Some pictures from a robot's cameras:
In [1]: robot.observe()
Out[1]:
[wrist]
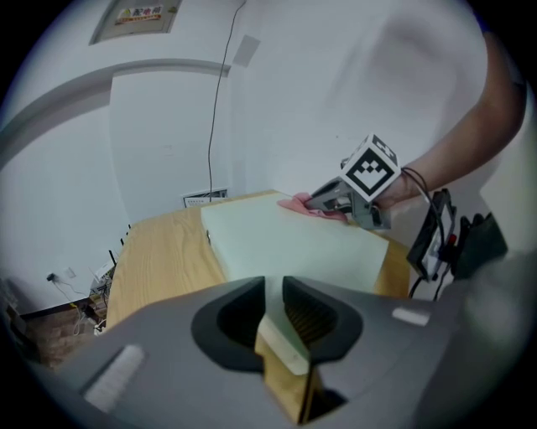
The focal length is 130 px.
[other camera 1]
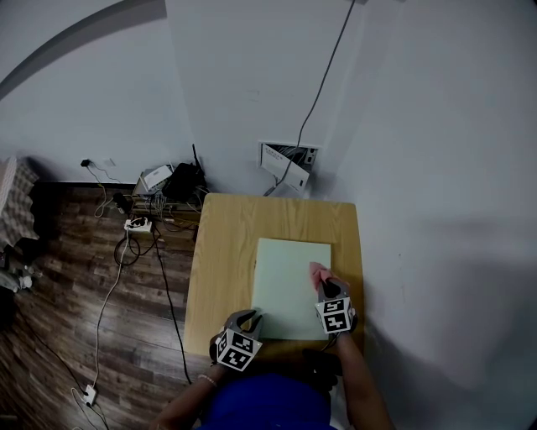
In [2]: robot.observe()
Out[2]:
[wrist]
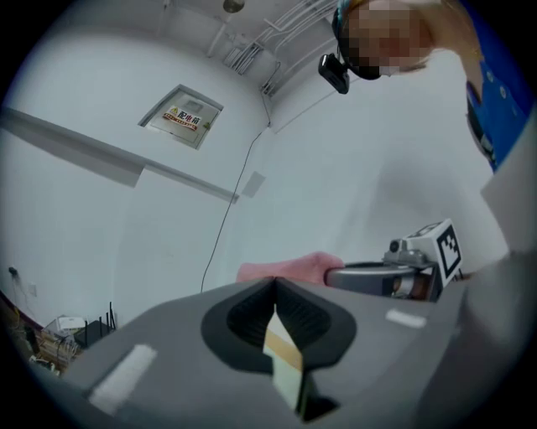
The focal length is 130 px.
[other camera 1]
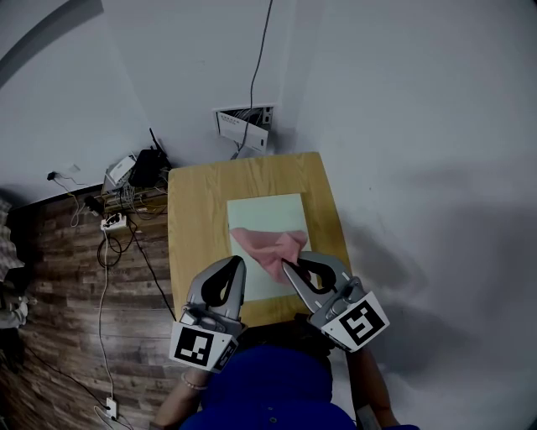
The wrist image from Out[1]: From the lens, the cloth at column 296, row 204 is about 28.0 cm away.
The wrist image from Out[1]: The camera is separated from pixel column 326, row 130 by 34.4 cm.
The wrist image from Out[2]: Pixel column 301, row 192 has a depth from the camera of 61.2 cm.
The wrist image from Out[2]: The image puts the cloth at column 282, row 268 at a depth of 13.4 cm.
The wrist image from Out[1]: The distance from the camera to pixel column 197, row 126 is 55.5 cm.
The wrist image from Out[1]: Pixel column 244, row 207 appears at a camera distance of 24.9 cm.
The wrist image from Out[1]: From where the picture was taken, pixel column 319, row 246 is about 15.7 cm away.
